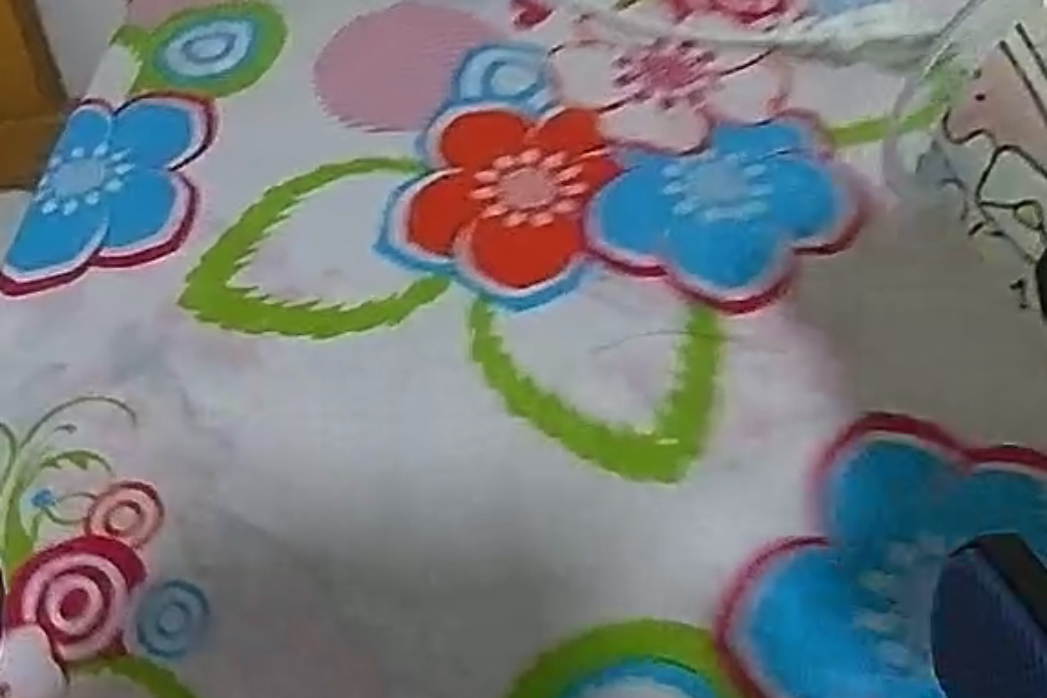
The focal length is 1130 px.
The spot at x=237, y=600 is zero centimetres above the tabletop.
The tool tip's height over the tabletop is eight centimetres.
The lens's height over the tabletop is nineteen centimetres.
